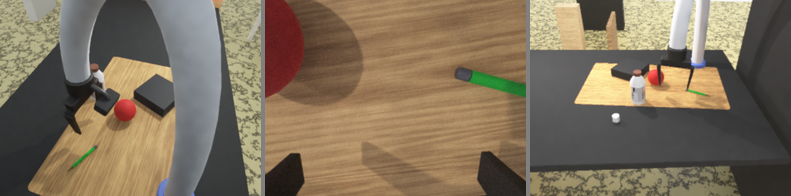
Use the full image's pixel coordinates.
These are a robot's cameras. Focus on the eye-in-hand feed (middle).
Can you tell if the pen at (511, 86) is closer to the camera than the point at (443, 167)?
Yep

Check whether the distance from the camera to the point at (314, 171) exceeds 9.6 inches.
Nope

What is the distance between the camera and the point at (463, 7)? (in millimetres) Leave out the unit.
137

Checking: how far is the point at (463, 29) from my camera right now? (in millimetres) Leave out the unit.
141

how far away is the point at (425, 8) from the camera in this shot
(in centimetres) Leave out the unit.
13.7

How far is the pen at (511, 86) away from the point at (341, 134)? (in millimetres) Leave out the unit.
138

